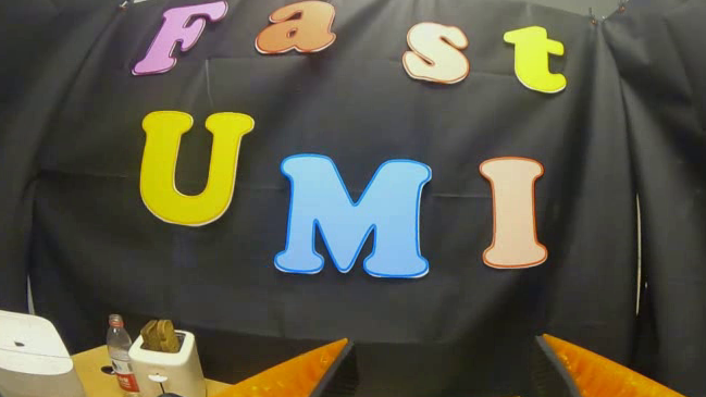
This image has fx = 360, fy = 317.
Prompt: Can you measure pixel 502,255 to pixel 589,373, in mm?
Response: 763 mm

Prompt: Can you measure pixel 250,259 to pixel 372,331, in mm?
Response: 350 mm

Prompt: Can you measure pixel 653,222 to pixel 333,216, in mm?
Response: 777 mm

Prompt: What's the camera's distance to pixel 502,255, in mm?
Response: 792 mm

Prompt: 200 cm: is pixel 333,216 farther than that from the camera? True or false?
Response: False

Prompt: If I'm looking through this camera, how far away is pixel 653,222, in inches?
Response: 23.4 in

